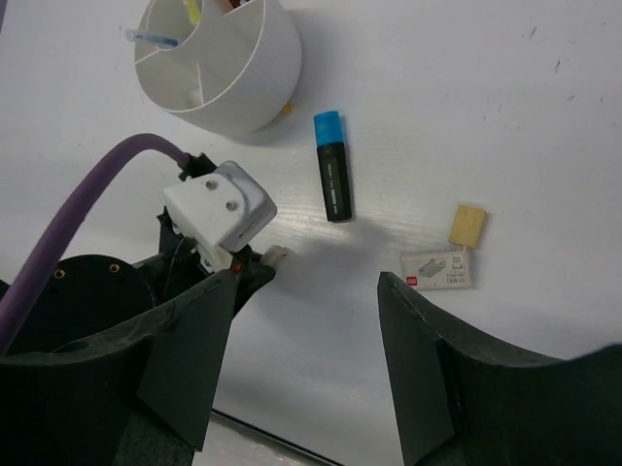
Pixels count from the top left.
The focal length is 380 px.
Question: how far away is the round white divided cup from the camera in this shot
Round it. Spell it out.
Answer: Thirty-four centimetres

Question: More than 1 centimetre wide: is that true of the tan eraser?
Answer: Yes

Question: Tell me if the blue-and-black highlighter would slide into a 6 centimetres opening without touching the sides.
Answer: Yes

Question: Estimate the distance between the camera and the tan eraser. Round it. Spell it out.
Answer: Thirty-one centimetres

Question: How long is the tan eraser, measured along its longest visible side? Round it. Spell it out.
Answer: Three centimetres

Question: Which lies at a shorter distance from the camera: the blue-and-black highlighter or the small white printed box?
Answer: The small white printed box

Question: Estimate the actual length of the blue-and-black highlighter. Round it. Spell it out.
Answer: Ten centimetres

